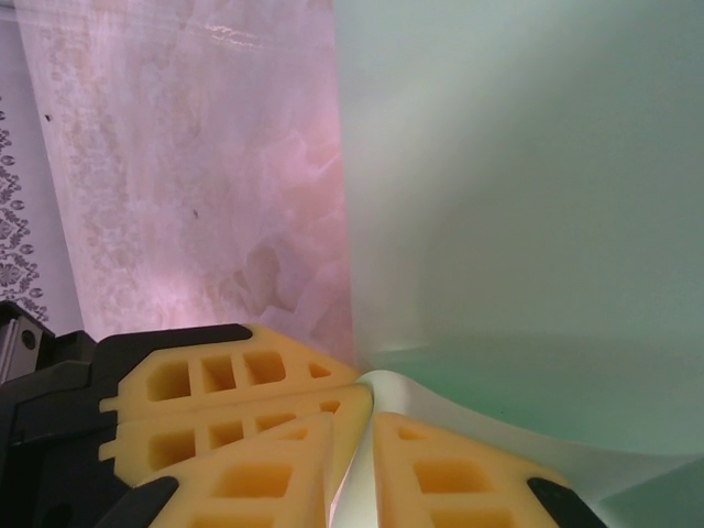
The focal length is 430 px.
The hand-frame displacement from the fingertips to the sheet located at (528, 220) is 3.3 centimeters to the right, 4.5 centimeters up and 0.9 centimeters forward.
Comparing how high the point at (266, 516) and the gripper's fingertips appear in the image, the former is lower.
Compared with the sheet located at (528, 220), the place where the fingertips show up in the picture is lower.
